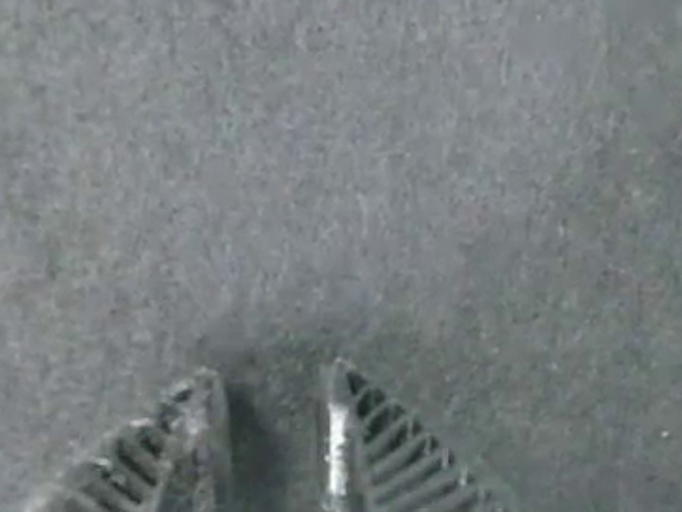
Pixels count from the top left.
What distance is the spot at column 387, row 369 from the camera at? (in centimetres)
12.9
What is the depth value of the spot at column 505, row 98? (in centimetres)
12.9
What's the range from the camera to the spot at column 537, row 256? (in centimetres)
13.1
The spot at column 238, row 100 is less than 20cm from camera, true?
yes
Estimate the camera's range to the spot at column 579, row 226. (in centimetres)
13.2
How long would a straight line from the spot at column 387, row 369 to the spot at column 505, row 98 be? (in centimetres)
4.4
